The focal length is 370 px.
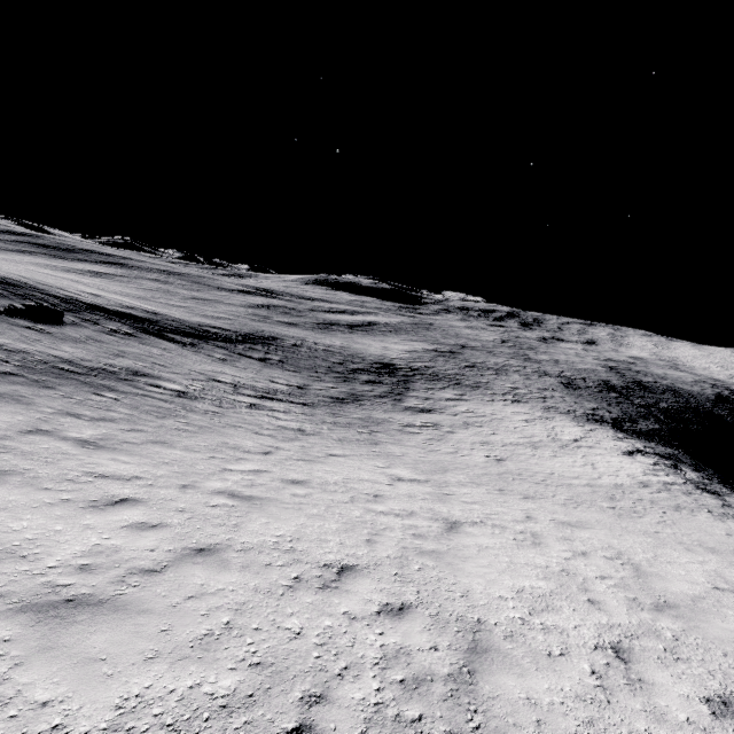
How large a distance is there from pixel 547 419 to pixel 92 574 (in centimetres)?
3050

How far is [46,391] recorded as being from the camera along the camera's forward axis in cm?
1150

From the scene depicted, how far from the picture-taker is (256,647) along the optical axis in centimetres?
398

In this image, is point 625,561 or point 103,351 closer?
point 625,561

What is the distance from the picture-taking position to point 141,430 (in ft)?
35.9

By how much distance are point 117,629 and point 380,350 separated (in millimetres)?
44935

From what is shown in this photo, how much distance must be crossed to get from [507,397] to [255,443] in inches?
1102

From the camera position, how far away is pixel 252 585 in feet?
16.5

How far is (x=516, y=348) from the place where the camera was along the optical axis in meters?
70.5

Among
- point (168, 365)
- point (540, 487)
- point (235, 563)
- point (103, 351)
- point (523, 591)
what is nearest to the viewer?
point (235, 563)

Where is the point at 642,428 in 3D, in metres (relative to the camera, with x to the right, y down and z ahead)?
(25.93, 5.77, 34.50)

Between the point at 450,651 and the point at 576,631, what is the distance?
239 centimetres

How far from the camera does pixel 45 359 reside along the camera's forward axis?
48.8ft

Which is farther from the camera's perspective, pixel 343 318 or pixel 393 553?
pixel 343 318

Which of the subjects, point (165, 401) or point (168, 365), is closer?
point (165, 401)

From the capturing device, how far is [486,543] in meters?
8.45

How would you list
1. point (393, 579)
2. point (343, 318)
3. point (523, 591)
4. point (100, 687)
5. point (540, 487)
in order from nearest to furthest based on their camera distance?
point (100, 687)
point (393, 579)
point (523, 591)
point (540, 487)
point (343, 318)

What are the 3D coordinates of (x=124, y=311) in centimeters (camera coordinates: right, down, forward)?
(-2007, -460, 3036)

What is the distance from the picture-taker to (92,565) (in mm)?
4672

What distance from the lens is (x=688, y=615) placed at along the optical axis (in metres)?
6.70

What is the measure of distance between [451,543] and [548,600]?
218 cm

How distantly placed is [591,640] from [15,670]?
270 inches

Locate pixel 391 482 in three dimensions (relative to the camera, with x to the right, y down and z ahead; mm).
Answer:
(792, 3703, 11789)
